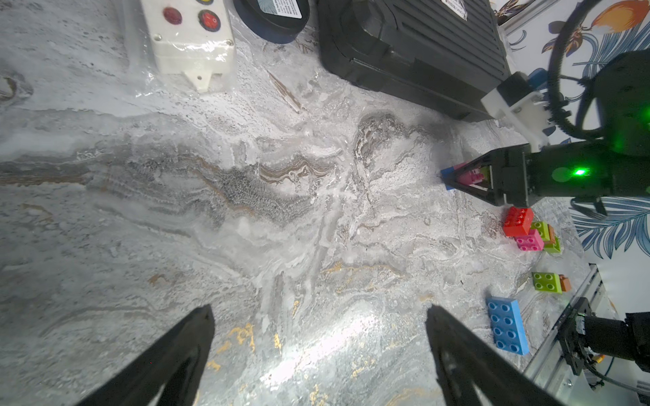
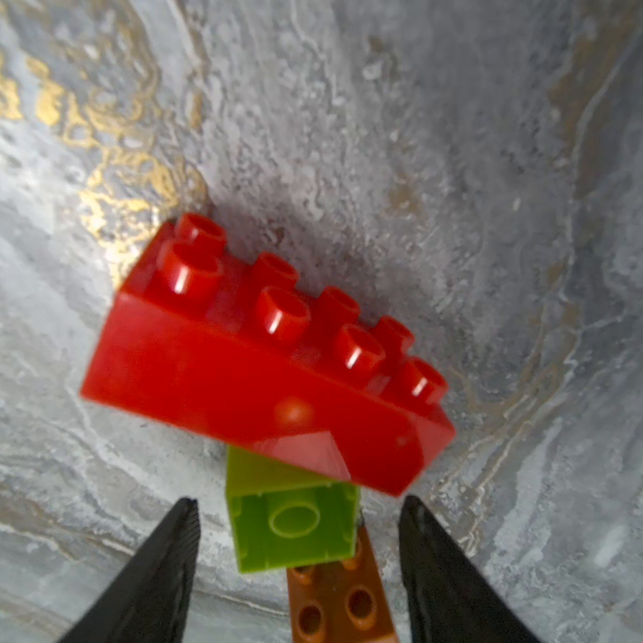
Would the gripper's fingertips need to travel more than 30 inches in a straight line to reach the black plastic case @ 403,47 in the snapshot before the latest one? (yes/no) No
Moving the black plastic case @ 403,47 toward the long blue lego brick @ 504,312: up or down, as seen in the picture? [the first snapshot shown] Down
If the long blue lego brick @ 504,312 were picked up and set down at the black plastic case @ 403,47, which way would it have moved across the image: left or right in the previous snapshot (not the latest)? Left
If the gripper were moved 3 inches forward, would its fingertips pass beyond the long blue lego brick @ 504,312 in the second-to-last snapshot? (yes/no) No
